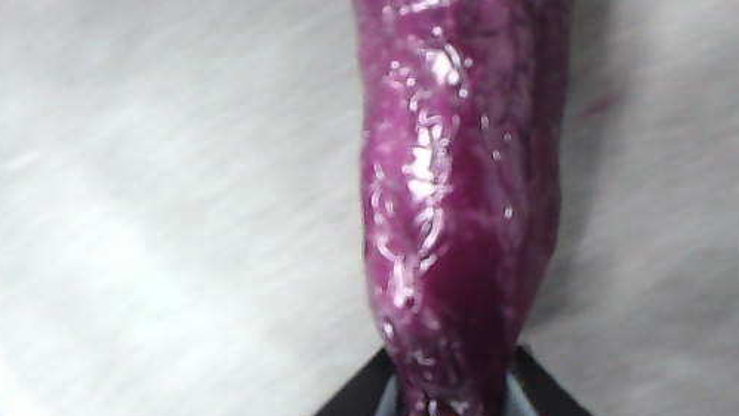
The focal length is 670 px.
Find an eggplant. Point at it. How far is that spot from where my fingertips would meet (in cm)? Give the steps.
Where the fingertips would meet: at (452, 362), depth ≈ 13.4 cm
Eggplant: at (464, 163), depth ≈ 9.7 cm
Ahead = object depth - fingertip depth = 9.7 - 13.4 = -3.7 cm
Right of the fingertips ≈ 0.2 cm
Down from the fingertips ≈ -3.6 cm
Distance = √(ahead² + right² + down²) = √((-3.7)² + 0.2² + (-3.6)²) = 5.2 cm
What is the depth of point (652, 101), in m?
0.128
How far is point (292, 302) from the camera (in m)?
0.141
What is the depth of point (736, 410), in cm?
12.9
